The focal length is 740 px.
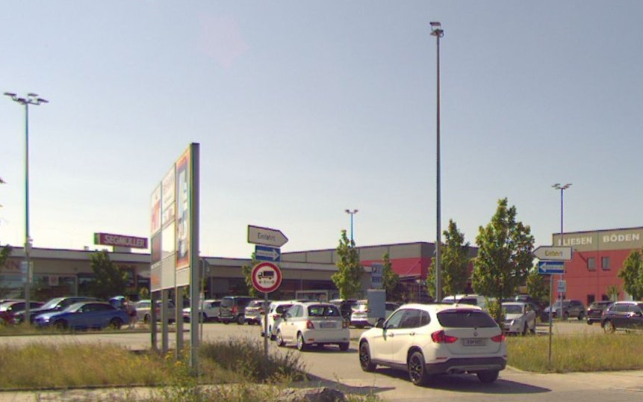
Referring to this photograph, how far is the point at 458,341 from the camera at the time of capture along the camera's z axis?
13.5 m

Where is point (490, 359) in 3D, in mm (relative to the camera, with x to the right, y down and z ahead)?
(3201, 2864, 13495)

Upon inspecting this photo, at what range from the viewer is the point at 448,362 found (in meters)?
13.3

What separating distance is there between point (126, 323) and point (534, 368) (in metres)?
22.8

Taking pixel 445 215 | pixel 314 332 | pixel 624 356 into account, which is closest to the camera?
pixel 624 356

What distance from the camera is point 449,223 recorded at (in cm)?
4221

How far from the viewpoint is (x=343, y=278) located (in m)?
47.9

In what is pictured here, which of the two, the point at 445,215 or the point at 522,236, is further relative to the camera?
the point at 445,215

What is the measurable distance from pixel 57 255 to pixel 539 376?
70.8m

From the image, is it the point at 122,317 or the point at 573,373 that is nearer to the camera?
the point at 573,373

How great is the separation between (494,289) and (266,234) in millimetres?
12311

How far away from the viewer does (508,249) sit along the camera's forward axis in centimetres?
2459

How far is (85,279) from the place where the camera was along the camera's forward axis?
242ft

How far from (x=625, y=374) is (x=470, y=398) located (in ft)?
16.8

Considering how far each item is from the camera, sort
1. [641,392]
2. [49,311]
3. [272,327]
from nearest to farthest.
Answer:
[641,392]
[272,327]
[49,311]

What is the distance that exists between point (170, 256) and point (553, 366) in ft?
30.3

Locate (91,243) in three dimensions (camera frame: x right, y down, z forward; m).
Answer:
(-21.66, 4.17, 74.48)

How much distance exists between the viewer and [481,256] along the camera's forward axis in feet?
84.2

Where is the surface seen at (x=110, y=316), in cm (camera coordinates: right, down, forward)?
(-1040, 565, 3843)

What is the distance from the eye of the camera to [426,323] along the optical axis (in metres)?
13.8

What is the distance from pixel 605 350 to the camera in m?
17.6

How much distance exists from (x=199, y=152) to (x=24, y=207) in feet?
76.4

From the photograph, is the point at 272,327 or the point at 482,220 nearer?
the point at 482,220
